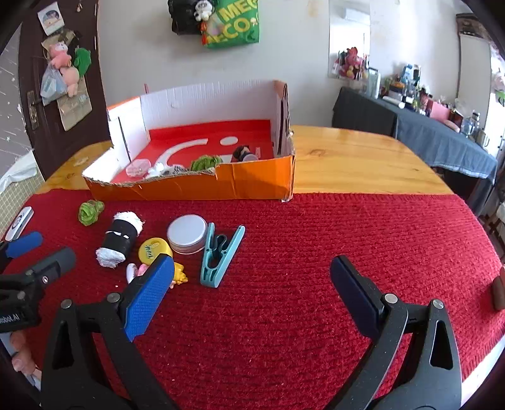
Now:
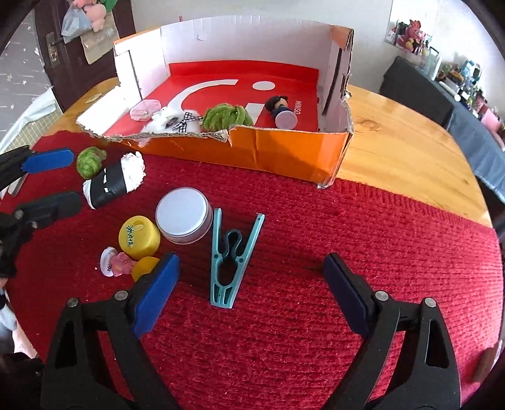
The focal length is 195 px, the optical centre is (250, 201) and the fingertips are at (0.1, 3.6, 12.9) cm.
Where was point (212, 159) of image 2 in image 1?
[202, 196]
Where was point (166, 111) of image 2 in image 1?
[158, 166]
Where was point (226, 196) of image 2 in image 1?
[217, 218]
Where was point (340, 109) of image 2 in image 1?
[287, 144]
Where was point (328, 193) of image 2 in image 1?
[290, 203]
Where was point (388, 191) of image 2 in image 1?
[338, 193]
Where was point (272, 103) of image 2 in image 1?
[238, 152]
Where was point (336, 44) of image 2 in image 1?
[279, 96]
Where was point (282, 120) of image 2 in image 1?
[248, 161]
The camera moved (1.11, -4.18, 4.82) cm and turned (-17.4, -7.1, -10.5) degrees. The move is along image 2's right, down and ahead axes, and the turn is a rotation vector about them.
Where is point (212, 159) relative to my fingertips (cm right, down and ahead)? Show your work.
Same point in image 1: (202, 196)
Lens distortion: small
With the camera's turn undone = (202, 196) rotated by (17.4, 7.1, 10.5) degrees = (232, 128)
Shift in y = 128 - 159 = -31 px
Pixels from centre = 128 - 201 = -73 px
Depth = (focal length * move down - pixels from centre * move ahead) / shift = (195 * (-4.18) - (-73) * 4.82) / (-31) = (-815.1 - (-351.86)) / (-31) = -463.24 / (-31) = 14.9 cm
Right of the camera = (x - centre x) * depth / focal length = (212 - 250) * 14.9 / 195 = -2.9 cm
Down from the camera = (y - centre y) * depth / focal length = (159 - 201) * 14.9 / 195 = -3.2 cm
From the fingertips = (right, down, depth) - fingertips = (-2.9, -3.2, 14.9) - (0.1, 3.6, 12.9) = (-3.0, -6.8, 2.0) cm
If I closed now, would that point be between the fingertips? no
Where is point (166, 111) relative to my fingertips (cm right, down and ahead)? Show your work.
Same point in image 1: (158, 166)
Lens distortion: too large to triangulate
Depth ~ 17.2 cm
Right of the camera ~ -8.7 cm
Down from the camera ~ -9.3 cm
From the fingertips = (right, down, depth) - fingertips = (-8.7, -9.3, 17.2) - (0.1, 3.6, 12.9) = (-8.8, -12.9, 4.3) cm
If I closed now, would that point be between the fingertips? no
